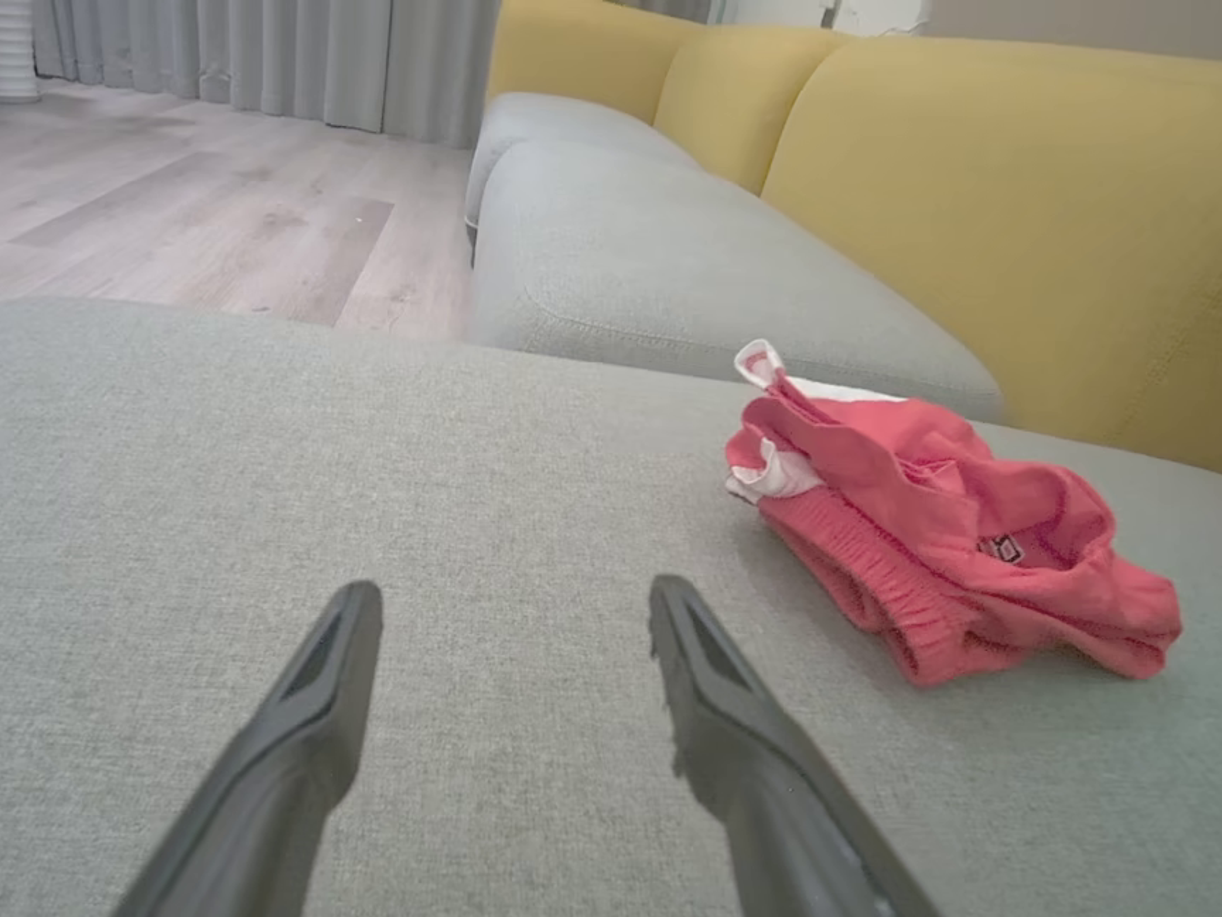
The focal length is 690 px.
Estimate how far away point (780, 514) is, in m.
0.27
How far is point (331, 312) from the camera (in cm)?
144.5
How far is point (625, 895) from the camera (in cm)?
18.3
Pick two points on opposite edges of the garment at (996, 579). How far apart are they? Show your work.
Real size ≈ 19.2 cm
Opposite edges: (728, 445), (1164, 663)
Size in pixels = sqrt((1164 - 728)^2 + (663 - 445)^2) = 487 px
